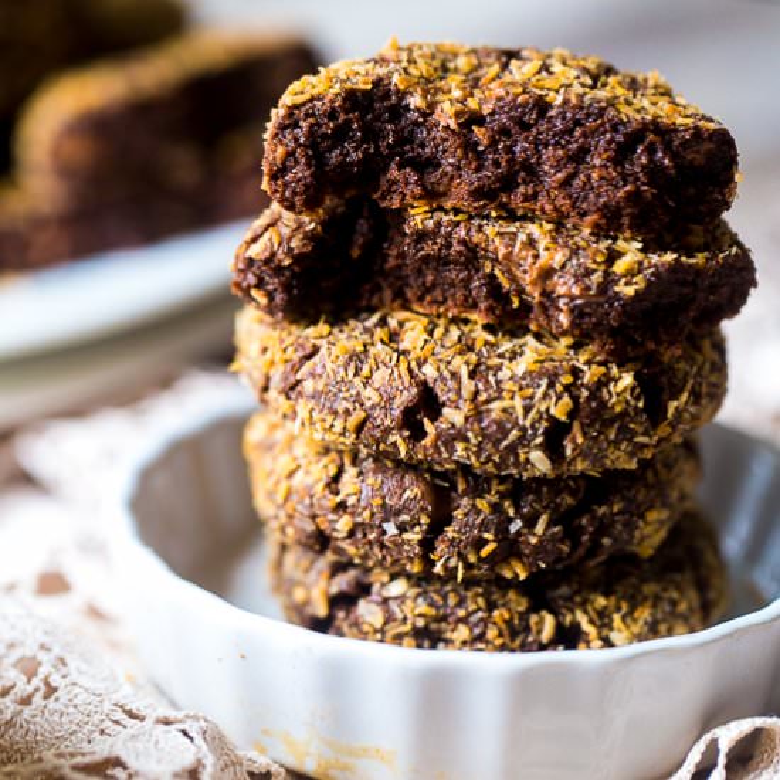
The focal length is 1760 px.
open gripper how much for the stack of cookies?
Answer: 6.4 centimeters
the depth at the stack of cookies?
Answer: 23.2 centimeters
The stack of cookies seen at column 489, row 349 and the top cookie seen at column 502, row 141: distance?
Answer: 2.7 centimeters
Length of the bottom cookie seen at column 512, row 609?
Answer: 6.2 centimeters
